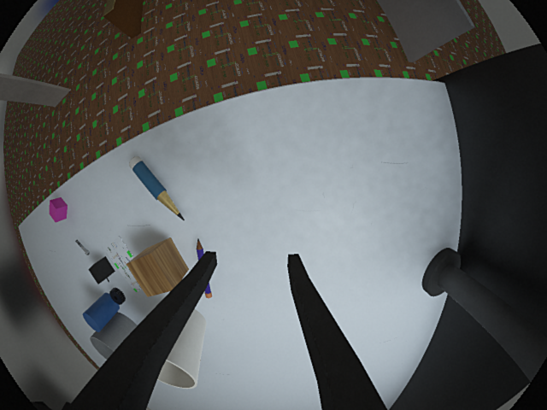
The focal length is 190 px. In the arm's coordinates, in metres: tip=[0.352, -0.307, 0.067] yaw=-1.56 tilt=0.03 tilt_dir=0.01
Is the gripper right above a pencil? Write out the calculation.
Pencil: at (200, 254)
Where the gripper would land: (260, 214)
Offset right in the picture ~ -0.072 m
Offset up in the picture ~ -0.049 m
Picture right, in the arm's axes = (cos(yaw), sin(yaw)) = (cos(-1.56), sin(-1.56)) = (0.011, -1.000)
Picture up, in the arm's axes = (-sin(yaw), cos(yaw)) = (1.000, 0.011)
Move = offset right * picture right + offset up * picture up = -0.072 * (0.011, -1.000) + (-0.049) * (1.000, 0.011) = (-0.050, 0.071) m
Target = tip + move = (0.352, -0.307) + (-0.050, 0.071) = (0.302, -0.236) m
Distance to move = sqrt((-0.050)**2 + 0.071**2) = 0.087 m
Lined up (within 0.02 m)? 0.087 >= 0.02, so no
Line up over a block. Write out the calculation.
Block: at (158, 268)
Where the gripper would land: (260, 214)
Offset right in the picture ~ -0.110 m
Offset up in the picture ~ -0.051 m
Picture right, in the arm's axes = (cos(yaw), sin(yaw)) = (cos(-1.56), sin(-1.56)) = (0.011, -1.000)
Picture up, in the arm's axes = (-sin(yaw), cos(yaw)) = (1.000, 0.011)
Move = offset right * picture right + offset up * picture up = -0.110 * (0.011, -1.000) + (-0.051) * (1.000, 0.011) = (-0.052, 0.109) m
Target = tip + move = (0.352, -0.307) + (-0.052, 0.109) = (0.300, -0.198) m
Distance to move = sqrt((-0.052)**2 + 0.109**2) = 0.121 m
Lined up already (within 0.02 m)? 0.121 >= 0.02, so no
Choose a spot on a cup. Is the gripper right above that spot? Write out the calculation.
Cup: at (185, 354)
Where the gripper would land: (260, 214)
Offset right in the picture ~ -0.085 m
Offset up in the picture ~ -0.149 m
Picture right, in the arm's axes = (cos(yaw), sin(yaw)) = (cos(-1.56), sin(-1.56)) = (0.011, -1.000)
Picture up, in the arm's axes = (-sin(yaw), cos(yaw)) = (1.000, 0.011)
Move = offset right * picture right + offset up * picture up = -0.085 * (0.011, -1.000) + (-0.149) * (1.000, 0.011) = (-0.150, 0.083) m
Target = tip + move = (0.352, -0.307) + (-0.150, 0.083) = (0.202, -0.224) m
Distance to move = sqrt((-0.150)**2 + 0.083**2) = 0.171 m
Lined up (within 0.02 m)? 0.171 >= 0.02, so no
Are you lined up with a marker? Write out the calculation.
Marker: at (153, 184)
Where the gripper would land: (260, 214)
Offset right in the picture ~ -0.123 m
Offset up in the picture ~ 0.035 m
Picture right, in the arm's axes = (cos(yaw), sin(yaw)) = (cos(-1.56), sin(-1.56)) = (0.011, -1.000)
Picture up, in the arm's axes = (-sin(yaw), cos(yaw)) = (1.000, 0.011)
Move = offset right * picture right + offset up * picture up = -0.123 * (0.011, -1.000) + 0.035 * (1.000, 0.011) = (0.034, 0.123) m
Target = tip + move = (0.352, -0.307) + (0.034, 0.123) = (0.386, -0.184) m
Distance to move = sqrt(0.034**2 + 0.123**2) = 0.128 m
Lined up (within 0.02 m)? 0.128 >= 0.02, so no
